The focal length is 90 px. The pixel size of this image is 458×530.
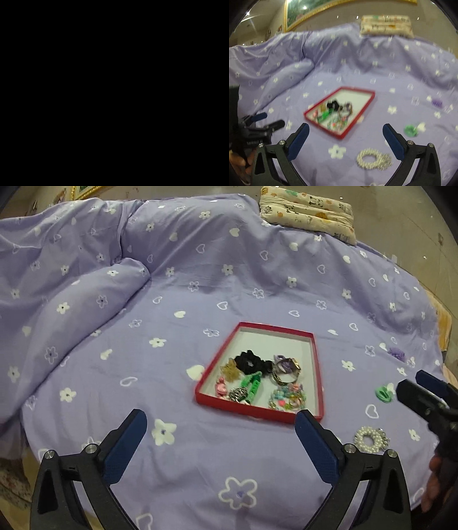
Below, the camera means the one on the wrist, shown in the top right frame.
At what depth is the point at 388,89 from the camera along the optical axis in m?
0.44

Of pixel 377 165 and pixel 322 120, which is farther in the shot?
pixel 322 120

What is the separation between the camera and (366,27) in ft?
1.75

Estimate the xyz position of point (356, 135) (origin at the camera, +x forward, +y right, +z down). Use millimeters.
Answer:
(249, 35, 112)

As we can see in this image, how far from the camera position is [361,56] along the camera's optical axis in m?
0.58

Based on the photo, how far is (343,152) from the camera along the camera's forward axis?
19.1cm

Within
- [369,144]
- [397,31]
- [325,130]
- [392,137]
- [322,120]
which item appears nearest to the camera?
[392,137]

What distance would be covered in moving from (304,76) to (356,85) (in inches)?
20.25

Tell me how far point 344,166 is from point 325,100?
0.34 m

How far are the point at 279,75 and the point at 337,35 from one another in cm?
57.9

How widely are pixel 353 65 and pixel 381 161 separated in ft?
2.00

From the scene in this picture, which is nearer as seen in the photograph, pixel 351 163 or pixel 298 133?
pixel 298 133

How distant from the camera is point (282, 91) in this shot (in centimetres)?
57.5

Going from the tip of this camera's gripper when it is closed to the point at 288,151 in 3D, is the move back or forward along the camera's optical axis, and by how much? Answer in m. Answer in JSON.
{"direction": "back", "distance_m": 0.072}

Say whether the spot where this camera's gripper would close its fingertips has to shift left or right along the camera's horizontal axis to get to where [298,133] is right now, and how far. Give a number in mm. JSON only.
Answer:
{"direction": "left", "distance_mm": 54}

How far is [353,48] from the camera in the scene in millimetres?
579

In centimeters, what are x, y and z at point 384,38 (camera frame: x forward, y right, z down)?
(50.7, 29.7, -44.6)

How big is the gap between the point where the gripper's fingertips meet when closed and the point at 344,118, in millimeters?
184

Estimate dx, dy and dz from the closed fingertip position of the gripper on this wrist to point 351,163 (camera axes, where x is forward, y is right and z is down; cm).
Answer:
(3.4, 1.3, 11.5)

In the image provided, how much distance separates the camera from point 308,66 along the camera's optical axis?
761 millimetres

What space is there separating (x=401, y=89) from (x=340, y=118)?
0.37m

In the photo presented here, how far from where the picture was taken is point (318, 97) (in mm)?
479

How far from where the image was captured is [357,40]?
0.55m

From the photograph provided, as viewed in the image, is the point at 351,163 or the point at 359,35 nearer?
the point at 351,163

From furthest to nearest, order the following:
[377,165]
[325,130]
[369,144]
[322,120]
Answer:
[322,120], [325,130], [369,144], [377,165]

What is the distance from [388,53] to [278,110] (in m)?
0.81

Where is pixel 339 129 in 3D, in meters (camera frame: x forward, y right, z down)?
(0.278, -0.019, 0.103)
